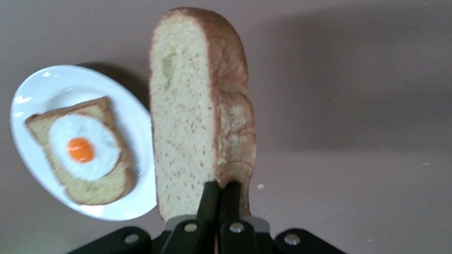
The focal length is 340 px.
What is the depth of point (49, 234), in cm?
56.3
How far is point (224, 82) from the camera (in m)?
0.156
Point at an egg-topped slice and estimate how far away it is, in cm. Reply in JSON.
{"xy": [86, 148], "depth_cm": 41.4}
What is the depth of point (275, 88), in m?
0.364
